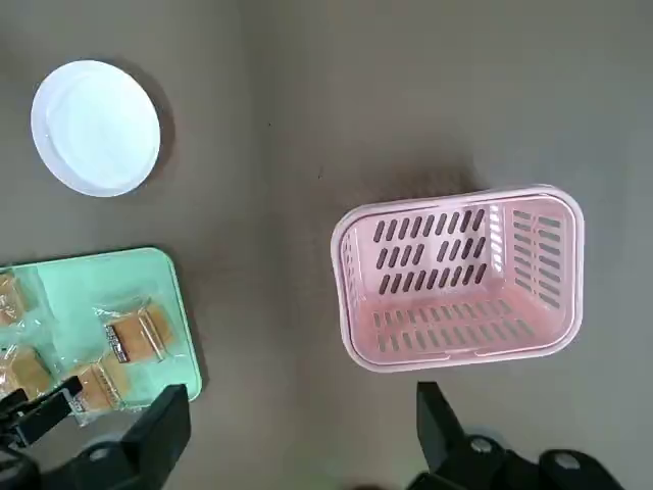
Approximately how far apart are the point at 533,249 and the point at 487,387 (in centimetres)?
25.3

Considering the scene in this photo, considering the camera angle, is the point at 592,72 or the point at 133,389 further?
the point at 133,389

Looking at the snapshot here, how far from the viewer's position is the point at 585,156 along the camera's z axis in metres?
0.547

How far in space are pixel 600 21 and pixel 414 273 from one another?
1.339 feet

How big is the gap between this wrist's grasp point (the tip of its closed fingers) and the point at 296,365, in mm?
505

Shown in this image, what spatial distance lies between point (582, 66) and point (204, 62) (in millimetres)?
510

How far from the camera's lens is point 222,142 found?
566 millimetres

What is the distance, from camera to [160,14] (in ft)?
1.743

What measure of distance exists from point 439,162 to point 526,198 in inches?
6.27

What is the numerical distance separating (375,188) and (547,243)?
0.233 meters

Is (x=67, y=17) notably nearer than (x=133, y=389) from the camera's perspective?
Yes

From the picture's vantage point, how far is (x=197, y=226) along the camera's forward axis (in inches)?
23.44

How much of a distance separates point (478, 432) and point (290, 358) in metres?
0.335

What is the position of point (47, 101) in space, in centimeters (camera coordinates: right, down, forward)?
(-39.5, -20.5, 55.3)

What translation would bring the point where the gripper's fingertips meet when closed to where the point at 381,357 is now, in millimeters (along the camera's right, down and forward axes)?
(73, 79, 320)

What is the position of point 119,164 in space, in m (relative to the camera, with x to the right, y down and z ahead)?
(-0.304, -0.120, 0.574)

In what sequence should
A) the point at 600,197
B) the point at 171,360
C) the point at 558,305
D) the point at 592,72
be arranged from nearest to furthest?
the point at 558,305 → the point at 592,72 → the point at 600,197 → the point at 171,360

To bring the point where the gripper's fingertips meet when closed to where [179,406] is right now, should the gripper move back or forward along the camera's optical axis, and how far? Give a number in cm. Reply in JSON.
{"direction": "back", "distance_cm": 2.3}

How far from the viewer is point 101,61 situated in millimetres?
548

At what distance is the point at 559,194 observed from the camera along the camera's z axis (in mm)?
421

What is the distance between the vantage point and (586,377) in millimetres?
621

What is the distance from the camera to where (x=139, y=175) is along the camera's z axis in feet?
1.872

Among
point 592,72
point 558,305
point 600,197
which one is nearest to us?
point 558,305

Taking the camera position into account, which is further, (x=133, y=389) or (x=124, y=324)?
(x=133, y=389)

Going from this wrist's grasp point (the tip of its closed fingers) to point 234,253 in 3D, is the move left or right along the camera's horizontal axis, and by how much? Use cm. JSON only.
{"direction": "left", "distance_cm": 13.4}

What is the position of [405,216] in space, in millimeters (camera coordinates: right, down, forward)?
(114, -44, 578)

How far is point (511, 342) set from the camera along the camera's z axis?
47.6 centimetres
